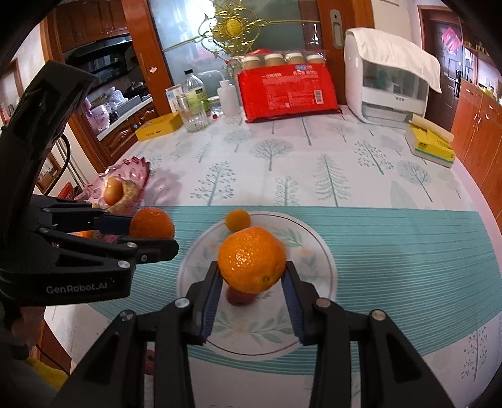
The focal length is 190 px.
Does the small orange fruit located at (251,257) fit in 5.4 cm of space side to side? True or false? True
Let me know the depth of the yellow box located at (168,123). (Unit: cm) 56.3 cm
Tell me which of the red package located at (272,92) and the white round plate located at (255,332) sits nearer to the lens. The white round plate
